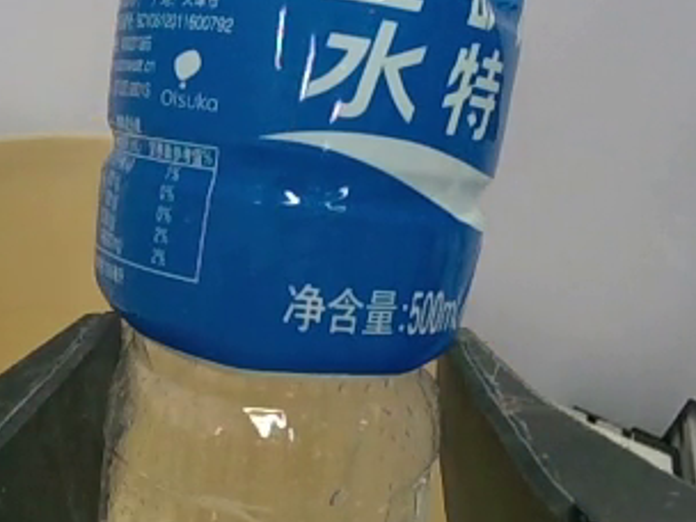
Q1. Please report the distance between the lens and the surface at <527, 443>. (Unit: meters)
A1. 0.095

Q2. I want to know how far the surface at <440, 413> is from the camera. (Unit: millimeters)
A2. 135

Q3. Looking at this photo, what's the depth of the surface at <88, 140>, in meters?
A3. 0.361

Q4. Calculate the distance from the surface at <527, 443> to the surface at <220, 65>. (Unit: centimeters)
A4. 6.0

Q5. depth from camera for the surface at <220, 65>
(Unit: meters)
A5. 0.115

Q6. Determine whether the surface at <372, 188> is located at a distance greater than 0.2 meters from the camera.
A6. no

